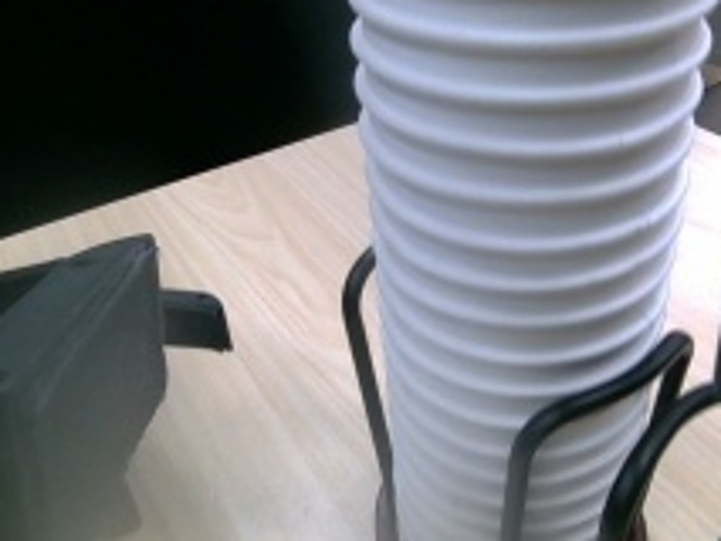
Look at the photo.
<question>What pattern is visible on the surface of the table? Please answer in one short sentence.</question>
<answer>The table has a light wood-grain pattern.</answer>
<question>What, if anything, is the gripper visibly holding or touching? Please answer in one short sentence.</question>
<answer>The gripper is not visibly holding or touching anything.</answer>
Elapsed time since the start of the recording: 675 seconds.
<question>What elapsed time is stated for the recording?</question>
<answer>675 seconds</answer>
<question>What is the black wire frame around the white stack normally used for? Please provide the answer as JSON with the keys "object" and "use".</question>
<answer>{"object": "black wire frame", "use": "holding stacked items upright"}</answer>
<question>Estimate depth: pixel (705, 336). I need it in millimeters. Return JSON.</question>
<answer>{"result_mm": 392}</answer>
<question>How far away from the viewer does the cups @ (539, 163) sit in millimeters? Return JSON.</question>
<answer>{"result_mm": 159}</answer>
